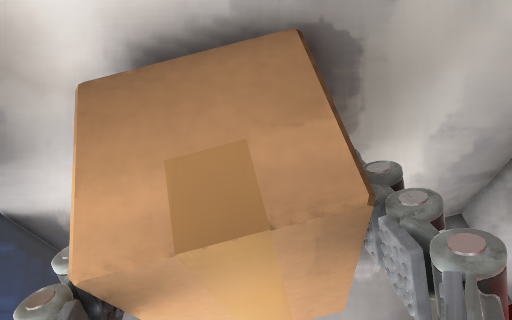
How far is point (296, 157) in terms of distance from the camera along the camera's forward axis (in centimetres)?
10.7

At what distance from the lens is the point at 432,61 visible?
197 millimetres

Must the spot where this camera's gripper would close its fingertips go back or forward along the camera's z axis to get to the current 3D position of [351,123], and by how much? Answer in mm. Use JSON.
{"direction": "forward", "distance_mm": 77}

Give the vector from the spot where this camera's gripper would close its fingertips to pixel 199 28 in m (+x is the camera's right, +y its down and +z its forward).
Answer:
(-0.013, -0.073, 0.003)

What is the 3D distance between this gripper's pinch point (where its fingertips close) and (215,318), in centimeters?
4.2

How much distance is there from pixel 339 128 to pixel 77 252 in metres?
0.076

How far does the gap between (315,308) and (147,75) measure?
129mm

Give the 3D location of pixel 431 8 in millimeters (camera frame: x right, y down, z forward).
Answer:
(75, -65, 168)

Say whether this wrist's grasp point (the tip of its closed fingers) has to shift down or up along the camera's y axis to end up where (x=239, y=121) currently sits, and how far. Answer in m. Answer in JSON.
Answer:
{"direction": "up", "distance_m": 0.034}

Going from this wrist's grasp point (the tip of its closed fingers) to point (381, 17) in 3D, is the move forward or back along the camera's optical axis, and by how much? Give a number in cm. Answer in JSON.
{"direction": "forward", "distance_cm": 1.8}

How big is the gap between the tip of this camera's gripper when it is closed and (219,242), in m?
0.052

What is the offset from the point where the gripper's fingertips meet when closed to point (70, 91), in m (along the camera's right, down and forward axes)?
(-0.067, -0.051, 0.013)

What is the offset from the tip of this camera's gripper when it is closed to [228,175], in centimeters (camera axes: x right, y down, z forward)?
(0.1, -1.9, -4.2)

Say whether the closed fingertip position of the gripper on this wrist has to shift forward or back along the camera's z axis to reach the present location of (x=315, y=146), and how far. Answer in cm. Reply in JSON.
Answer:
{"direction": "back", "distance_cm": 4.0}

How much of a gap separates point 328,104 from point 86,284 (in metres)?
0.081

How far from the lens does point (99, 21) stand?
139mm

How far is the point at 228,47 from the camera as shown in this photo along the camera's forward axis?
0.438ft

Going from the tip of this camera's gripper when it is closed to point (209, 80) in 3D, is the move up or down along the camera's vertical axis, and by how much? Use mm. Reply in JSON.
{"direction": "up", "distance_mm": 49}

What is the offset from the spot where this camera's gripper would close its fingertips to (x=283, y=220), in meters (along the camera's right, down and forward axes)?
(0.015, -0.008, -0.050)

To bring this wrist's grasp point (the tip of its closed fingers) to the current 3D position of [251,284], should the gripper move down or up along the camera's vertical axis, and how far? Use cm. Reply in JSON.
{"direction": "down", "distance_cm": 1.8}
